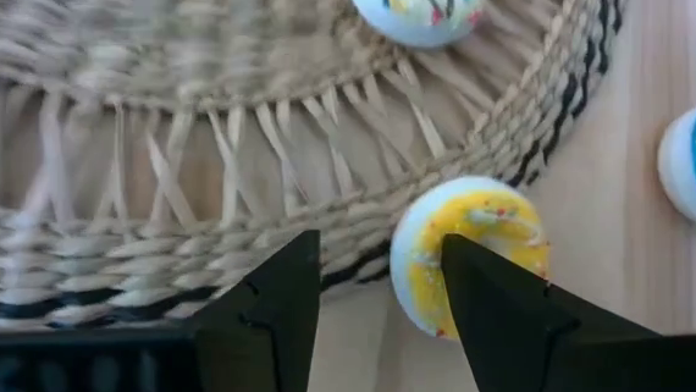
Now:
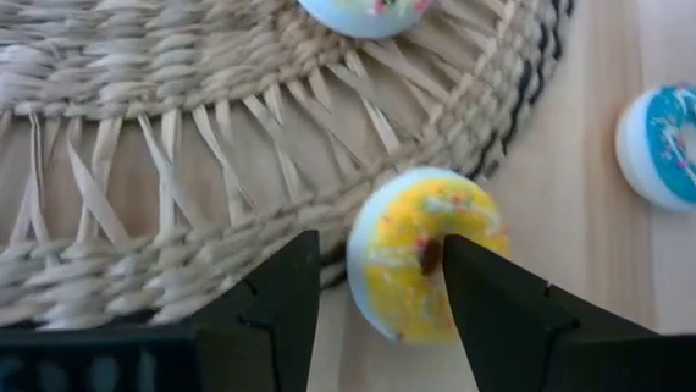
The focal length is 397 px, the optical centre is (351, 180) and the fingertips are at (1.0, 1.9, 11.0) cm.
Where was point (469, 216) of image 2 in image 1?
[512, 228]
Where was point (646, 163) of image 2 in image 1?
[689, 180]
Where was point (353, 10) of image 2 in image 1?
[410, 21]
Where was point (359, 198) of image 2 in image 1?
[406, 199]
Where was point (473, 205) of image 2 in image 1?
[516, 217]
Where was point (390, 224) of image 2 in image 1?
[435, 228]
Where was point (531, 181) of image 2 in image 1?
[572, 192]
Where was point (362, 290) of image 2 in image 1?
[403, 286]
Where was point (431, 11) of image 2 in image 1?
[481, 24]
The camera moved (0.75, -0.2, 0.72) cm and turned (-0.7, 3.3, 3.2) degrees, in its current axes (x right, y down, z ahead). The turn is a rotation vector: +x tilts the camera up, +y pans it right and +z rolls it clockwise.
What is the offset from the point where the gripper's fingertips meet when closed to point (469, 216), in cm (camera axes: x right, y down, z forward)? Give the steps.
Same point in image 1: (512, 228)
Lens distortion: small
With the camera's turn undone = (512, 228) rotated by (0.7, -3.3, -3.2) degrees = (488, 214)
Parallax in x = 488 − 469 = 19 px
Pixels from centre = 488 − 351 = 137 px
Depth = (focal length × move right − pixels from centre × move ahead) ÷ parallax = (397 × 0.75 − 137 × 0.72) ÷ 19 = (297.75 − 98.64) ÷ 19 = 199.11 ÷ 19 = 10.5 cm
Right of the camera = (x − centre x) × depth ÷ focal length = (469 − 351) × 10.5 ÷ 397 = 3.1 cm
Down from the camera = (y − centre y) × depth ÷ focal length = (216 − 180) × 10.5 ÷ 397 = 1.0 cm
Offset = (right, down, depth) − fingertips = (3.1, 1.0, 10.5) − (1.0, 1.9, 11.0) = (2.1, -0.9, -0.5) cm
If I closed now, would that point be between the fingertips? maybe
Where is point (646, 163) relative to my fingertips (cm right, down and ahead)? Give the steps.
Same point in image 1: (689, 180)
Lens distortion: small
With the camera's turn undone = (689, 180) rotated by (0.7, -3.3, -3.2) degrees = (651, 158)
Parallax in x = 651 − 646 = 5 px, too small to triangulate
Estimated depth ≈ 14.3 cm
Right of the camera ≈ 10.8 cm
Down from the camera ≈ -0.6 cm
Offset = (right, down, depth) − fingertips = (10.8, -0.6, 14.3) − (1.0, 1.9, 11.0) = (9.8, -2.5, 3.3) cm
If I closed now, would that point be between the fingertips? no
